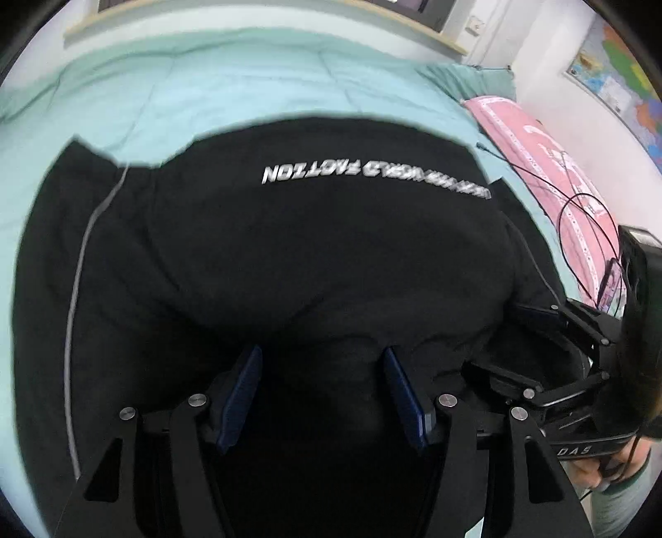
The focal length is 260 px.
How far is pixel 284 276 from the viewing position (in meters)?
0.114

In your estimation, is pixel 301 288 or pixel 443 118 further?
pixel 443 118

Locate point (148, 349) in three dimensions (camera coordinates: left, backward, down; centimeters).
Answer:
(9.2, -10.7, 3.3)

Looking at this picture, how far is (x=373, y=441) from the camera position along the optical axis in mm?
94

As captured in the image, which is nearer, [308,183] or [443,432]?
[443,432]

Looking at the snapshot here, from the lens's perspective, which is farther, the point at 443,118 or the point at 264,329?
the point at 443,118

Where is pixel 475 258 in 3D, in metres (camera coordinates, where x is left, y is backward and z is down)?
(-0.085, -0.132, -0.016)

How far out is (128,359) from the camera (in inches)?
3.97

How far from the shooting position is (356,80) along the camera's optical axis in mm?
426

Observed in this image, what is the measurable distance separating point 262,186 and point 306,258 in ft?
0.156

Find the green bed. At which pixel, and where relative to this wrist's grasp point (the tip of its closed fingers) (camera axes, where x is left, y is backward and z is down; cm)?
(207, 91), offset (17.9, -14.5, -32.6)

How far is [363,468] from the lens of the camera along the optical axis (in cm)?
8.8

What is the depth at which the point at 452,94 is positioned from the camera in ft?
1.948

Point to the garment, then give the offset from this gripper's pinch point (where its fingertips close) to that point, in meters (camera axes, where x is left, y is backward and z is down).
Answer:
[331,257], offset (-0.002, 0.014, -0.048)

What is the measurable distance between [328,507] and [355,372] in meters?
0.063

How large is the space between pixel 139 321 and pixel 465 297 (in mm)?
177

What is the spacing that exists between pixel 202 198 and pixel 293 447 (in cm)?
13.2

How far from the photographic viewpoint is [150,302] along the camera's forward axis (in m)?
0.115

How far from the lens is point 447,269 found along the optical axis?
4.95 inches
